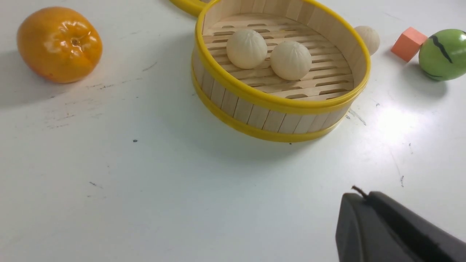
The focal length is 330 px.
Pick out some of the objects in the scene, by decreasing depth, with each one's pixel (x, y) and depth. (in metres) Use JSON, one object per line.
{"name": "orange block", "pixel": [409, 43], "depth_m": 0.529}
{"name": "green round fruit", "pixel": [442, 56], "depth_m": 0.476}
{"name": "round wooden steamer basket", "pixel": [257, 103], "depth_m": 0.348}
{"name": "orange pumpkin", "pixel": [59, 44], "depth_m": 0.333}

